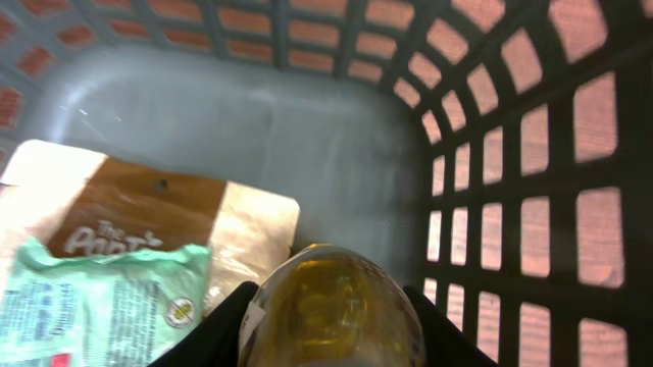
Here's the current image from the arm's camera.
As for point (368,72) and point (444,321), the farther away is point (368,72).
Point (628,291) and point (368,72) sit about 5.9 inches from each other.
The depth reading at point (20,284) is 5.2 inches.
